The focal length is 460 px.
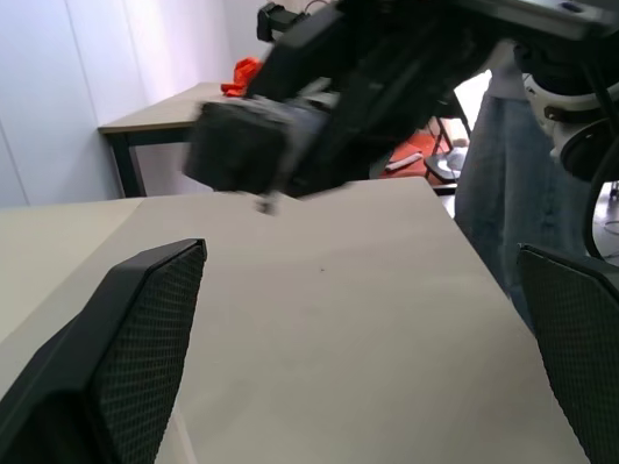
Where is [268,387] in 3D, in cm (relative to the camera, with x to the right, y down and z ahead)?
(-2.7, 10.2, 29.8)

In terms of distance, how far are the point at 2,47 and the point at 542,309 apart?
43.90 inches

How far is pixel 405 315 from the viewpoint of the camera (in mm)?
368

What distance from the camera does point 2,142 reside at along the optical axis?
0.905m

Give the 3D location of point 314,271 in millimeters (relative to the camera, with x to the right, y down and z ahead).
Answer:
(5, 40, 453)

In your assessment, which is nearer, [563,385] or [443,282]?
[563,385]

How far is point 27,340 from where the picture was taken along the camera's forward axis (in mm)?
386

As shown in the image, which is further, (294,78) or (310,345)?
(310,345)

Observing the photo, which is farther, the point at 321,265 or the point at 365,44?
the point at 321,265

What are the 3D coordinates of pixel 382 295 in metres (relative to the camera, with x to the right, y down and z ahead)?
(0.064, 0.057, 0.400)

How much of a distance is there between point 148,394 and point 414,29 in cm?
13.6

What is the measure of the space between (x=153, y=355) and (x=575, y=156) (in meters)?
0.295

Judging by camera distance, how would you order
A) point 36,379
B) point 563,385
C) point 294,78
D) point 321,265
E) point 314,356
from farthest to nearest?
point 321,265
point 314,356
point 294,78
point 563,385
point 36,379

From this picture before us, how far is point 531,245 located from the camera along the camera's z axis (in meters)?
0.100

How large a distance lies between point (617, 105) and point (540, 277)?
0.719 feet

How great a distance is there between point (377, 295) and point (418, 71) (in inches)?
10.73

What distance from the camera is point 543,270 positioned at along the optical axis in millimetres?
91

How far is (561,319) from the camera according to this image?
83mm

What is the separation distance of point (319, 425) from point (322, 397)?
2.3cm

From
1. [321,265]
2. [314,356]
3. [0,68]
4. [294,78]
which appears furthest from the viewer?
[0,68]

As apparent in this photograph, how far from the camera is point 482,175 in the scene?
3.054 ft

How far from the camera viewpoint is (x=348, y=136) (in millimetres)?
142

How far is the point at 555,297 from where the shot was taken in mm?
86
